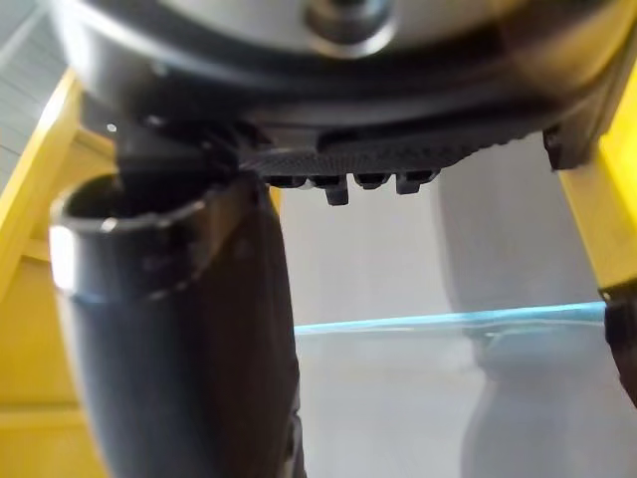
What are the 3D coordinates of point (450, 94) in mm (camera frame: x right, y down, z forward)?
(32, -38, 76)

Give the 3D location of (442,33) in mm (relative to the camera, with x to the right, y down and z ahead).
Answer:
(26, -47, 66)

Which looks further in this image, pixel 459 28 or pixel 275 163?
pixel 275 163

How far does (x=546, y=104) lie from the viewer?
0.079 meters

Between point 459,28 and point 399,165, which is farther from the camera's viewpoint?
point 399,165

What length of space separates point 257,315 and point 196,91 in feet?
0.178

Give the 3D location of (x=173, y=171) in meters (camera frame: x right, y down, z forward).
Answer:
(-0.031, -0.015, 0.062)

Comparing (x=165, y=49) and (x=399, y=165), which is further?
(x=399, y=165)

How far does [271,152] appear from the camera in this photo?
8.5cm

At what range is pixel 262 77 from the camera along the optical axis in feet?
0.226

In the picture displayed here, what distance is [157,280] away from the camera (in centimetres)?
6.1

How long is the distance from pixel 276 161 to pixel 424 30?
4.9cm

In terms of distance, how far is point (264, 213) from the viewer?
0.266ft

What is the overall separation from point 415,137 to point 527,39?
3.2cm

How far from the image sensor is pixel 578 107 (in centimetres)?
7.8

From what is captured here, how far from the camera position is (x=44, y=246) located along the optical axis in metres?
0.181

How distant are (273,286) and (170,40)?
5.9cm

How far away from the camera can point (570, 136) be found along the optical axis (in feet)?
0.315

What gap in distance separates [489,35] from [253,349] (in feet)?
0.300

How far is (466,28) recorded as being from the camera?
0.065m

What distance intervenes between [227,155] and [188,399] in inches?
2.24
